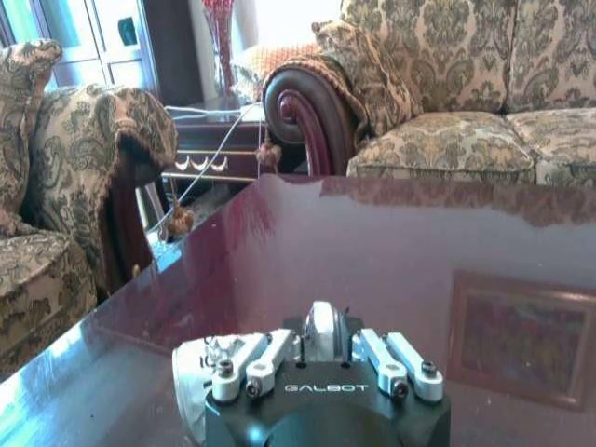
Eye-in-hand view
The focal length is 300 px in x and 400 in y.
Find out if point (x=494, y=174) is farther than 60 centimetres from the camera
Return a boolean.
Answer: True
Depth comparison between point (x=521, y=238) and point (x=572, y=115): which is farther?
Answer: Point (x=572, y=115).
If you measured from the camera, would point (x=222, y=155) or point (x=566, y=155) be closer?
Answer: Point (x=566, y=155).
Tell me how far into the scene point (x=294, y=164) sits, measured from the camera.
Answer: About 116.6 centimetres.
